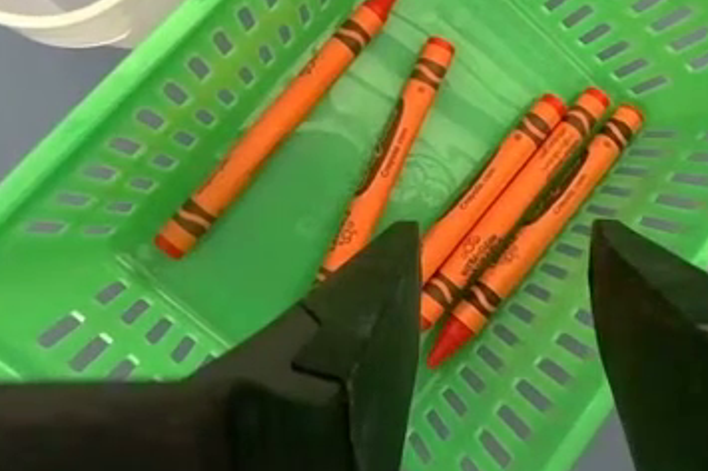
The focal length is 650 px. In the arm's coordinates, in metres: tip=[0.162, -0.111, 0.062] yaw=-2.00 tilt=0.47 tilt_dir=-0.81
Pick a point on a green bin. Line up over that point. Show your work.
Green bin: pixel (409, 86)
Where the gripper would land: (442, 233)
Offset right in the picture ~ -0.010 m
Offset up in the picture ~ 0.041 m
Picture right, in the arm's axes = (cos(yaw), sin(yaw)) = (cos(-2.00), sin(-2.00)) = (-0.416, -0.909)
Picture up, in the arm's axes = (-sin(yaw), cos(yaw)) = (0.909, -0.416)
Move = offset right * picture right + offset up * picture up = -0.010 * (-0.416, -0.909) + 0.041 * (0.909, -0.416) = (0.041, -0.008) m
Goal = tip + move = (0.162, -0.111) + (0.041, -0.008) = (0.203, -0.119) m
Distance to move = sqrt(0.041**2 + (-0.008)**2) = 0.042 m
Already lined up (within 0.02 m)? 0.042 >= 0.02, so no
